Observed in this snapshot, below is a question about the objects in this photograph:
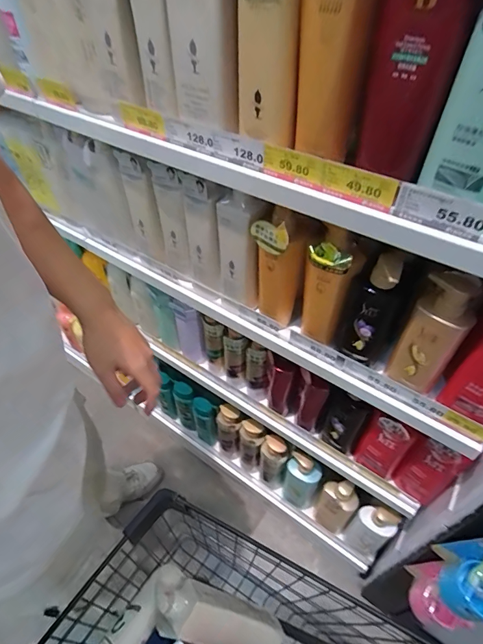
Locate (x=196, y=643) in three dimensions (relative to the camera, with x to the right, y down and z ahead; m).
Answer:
(-0.069, 0.491, 0.577)

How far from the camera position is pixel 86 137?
2.214 ft

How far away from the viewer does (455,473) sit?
67.7 centimetres

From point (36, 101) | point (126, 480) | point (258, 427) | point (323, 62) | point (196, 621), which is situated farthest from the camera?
point (126, 480)

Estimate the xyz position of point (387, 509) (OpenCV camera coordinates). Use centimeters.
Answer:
(33.2, 42.4, 85.4)

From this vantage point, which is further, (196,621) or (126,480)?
(126,480)

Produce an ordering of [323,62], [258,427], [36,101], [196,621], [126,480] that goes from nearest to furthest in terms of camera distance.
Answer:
[323,62]
[196,621]
[36,101]
[258,427]
[126,480]

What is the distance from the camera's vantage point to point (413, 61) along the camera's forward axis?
1.096 ft

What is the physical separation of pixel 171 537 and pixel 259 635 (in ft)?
1.655

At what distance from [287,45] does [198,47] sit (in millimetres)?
114

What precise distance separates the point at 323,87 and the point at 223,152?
6.50 inches

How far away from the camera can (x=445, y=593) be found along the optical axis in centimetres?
57.0

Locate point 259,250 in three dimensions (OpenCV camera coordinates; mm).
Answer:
(28, -113, 595)

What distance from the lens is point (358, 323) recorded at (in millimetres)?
562

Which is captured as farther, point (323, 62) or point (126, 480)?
point (126, 480)

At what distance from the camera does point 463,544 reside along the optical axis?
0.565 meters

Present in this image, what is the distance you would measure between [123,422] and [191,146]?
1124 mm

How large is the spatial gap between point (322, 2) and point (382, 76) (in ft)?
0.280

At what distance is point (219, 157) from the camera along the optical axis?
1.706 feet

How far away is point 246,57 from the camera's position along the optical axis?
43.0cm

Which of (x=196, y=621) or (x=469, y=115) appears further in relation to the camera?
(x=196, y=621)

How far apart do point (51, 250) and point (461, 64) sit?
458 millimetres

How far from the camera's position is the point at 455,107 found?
337 millimetres
